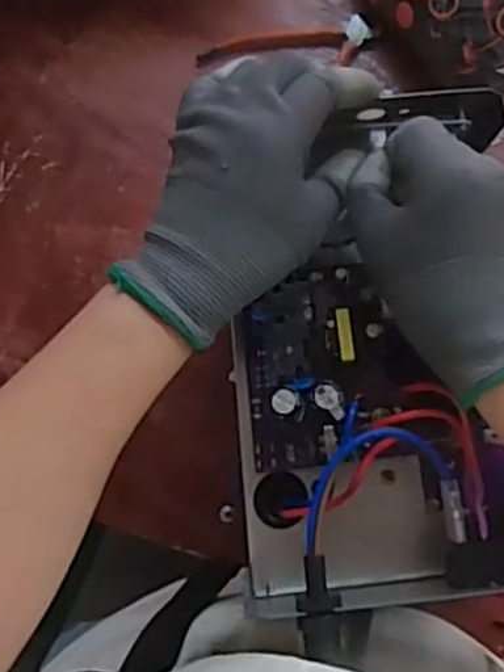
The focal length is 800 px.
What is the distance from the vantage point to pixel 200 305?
33.3 centimetres

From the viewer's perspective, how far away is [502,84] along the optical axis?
543mm

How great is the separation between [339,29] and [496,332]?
348 millimetres

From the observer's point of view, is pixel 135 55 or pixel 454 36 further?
pixel 135 55

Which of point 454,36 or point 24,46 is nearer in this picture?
point 454,36

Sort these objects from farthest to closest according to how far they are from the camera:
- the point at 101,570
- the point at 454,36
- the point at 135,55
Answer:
1. the point at 101,570
2. the point at 135,55
3. the point at 454,36

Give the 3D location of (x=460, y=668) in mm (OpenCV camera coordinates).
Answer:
(106, 165, 427)

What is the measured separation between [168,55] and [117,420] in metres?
0.360

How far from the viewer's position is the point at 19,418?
323mm

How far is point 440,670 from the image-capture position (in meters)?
0.417

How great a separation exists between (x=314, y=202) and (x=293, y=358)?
0.090 metres

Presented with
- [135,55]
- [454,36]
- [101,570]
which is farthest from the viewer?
[101,570]

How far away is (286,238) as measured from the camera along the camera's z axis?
13.51 inches

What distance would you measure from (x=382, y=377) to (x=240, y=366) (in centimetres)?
7.2

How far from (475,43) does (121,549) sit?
0.530m

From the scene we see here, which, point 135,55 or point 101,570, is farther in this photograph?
point 101,570

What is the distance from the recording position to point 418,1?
536mm

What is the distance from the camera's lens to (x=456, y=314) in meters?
0.336

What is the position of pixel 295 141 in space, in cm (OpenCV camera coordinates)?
(1.9, -8.6, 34.0)

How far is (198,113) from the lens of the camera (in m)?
0.362

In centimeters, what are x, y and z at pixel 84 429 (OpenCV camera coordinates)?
(-6.5, 3.5, 32.5)

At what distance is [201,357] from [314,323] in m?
0.156

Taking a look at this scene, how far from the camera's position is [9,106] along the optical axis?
0.587 m
